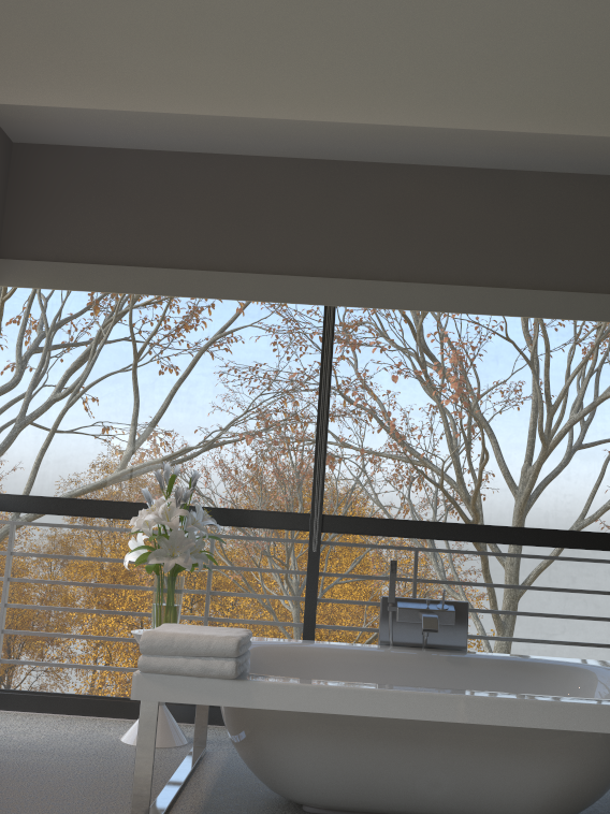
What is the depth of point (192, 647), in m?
3.02
